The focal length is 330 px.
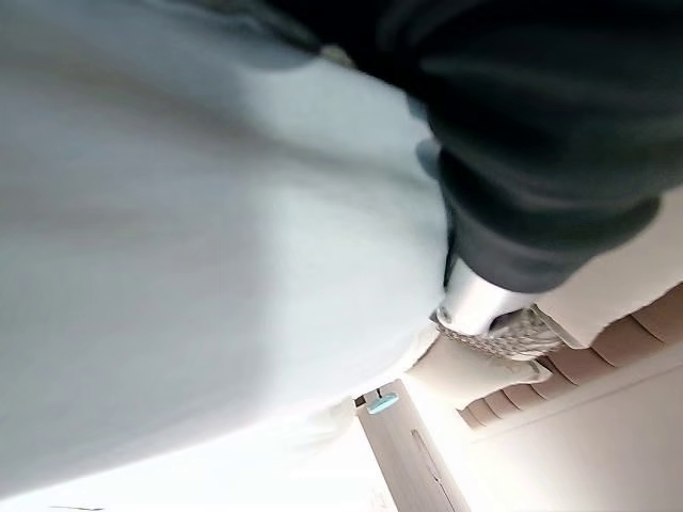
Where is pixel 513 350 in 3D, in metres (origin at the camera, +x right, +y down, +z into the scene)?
(0.487, 0.223, 0.990)

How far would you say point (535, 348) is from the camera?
1000 millimetres

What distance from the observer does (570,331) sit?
93.7 centimetres

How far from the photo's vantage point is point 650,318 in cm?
91.8

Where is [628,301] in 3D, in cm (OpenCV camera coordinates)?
(70.7, 6.7, 84.9)

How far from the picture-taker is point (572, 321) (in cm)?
91.8

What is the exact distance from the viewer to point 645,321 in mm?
926

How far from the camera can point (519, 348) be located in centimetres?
98.3

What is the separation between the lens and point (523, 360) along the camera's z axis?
106.4cm

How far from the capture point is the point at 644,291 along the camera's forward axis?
829 millimetres

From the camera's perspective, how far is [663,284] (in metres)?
0.812
